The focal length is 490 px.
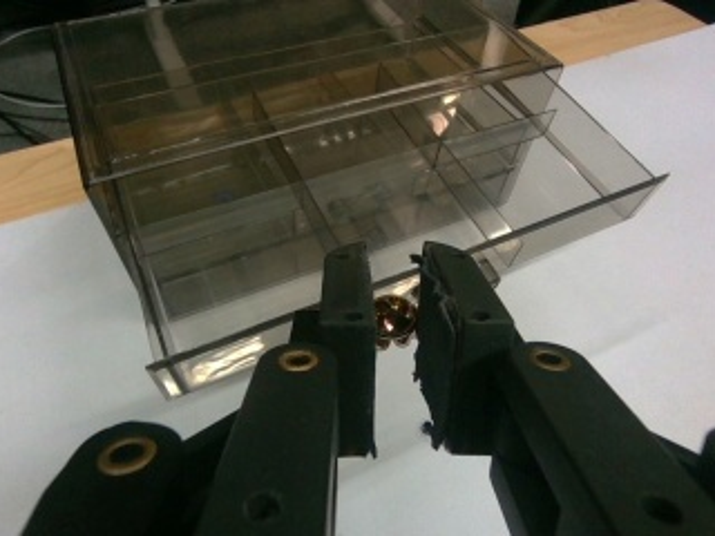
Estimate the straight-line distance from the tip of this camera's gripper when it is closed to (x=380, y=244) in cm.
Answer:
18.7

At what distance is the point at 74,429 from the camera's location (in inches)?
8.87

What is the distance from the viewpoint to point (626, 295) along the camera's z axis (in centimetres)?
29.7

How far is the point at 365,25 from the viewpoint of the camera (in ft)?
1.039

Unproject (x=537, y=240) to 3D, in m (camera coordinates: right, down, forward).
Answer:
(0.076, -0.012, 0.206)

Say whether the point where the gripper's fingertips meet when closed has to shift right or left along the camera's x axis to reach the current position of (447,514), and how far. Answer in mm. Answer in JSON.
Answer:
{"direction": "right", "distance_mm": 32}

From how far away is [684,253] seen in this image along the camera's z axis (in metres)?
0.321

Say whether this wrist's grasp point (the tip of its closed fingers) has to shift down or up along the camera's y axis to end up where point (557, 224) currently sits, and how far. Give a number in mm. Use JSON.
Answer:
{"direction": "up", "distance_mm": 24}

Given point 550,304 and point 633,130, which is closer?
point 550,304

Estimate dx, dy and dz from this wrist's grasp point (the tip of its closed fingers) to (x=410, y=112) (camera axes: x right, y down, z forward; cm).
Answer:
(1.7, -8.1, 11.9)

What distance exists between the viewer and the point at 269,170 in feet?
0.709

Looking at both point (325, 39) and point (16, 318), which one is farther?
point (325, 39)

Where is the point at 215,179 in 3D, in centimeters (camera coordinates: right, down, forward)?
(-6.2, -3.9, 21.0)

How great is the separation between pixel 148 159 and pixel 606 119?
0.368m

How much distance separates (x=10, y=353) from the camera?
24.5 cm

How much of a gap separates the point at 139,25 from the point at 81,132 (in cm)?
10.4

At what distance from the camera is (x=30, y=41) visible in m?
1.560

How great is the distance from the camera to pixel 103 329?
0.257 metres

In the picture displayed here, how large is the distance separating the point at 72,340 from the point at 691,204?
16.19 inches

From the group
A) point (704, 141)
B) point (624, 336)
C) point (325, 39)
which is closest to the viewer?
point (624, 336)

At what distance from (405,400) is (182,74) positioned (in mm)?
219

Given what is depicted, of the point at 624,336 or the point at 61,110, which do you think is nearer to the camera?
the point at 624,336

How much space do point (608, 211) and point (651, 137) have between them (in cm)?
23.1

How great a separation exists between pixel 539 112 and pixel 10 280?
30.7 cm

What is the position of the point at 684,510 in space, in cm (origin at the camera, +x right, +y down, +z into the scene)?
(3.2, 2.4, 4.7)

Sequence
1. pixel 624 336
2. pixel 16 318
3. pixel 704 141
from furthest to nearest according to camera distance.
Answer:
pixel 704 141, pixel 624 336, pixel 16 318

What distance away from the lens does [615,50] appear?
0.507m
